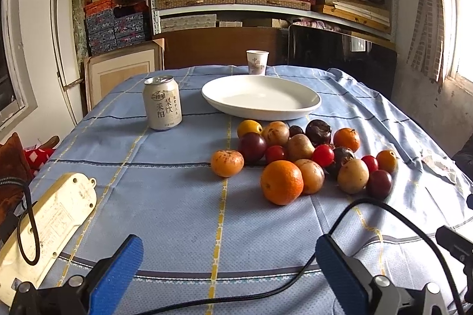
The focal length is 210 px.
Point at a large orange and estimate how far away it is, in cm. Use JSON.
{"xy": [282, 185], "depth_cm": 20.9}
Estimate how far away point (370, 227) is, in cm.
18.8
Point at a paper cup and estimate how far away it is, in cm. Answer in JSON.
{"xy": [257, 59], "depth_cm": 59.2}
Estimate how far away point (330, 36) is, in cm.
109.9
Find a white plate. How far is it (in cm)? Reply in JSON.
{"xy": [261, 98], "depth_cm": 47.1}
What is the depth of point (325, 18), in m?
1.11
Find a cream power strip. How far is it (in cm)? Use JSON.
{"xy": [68, 202], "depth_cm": 18.6}
